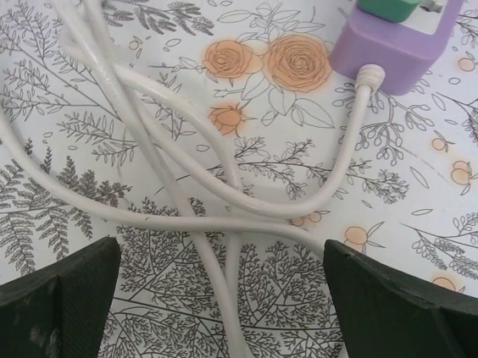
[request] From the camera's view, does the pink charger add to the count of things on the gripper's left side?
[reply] No
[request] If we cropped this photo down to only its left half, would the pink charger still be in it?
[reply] No
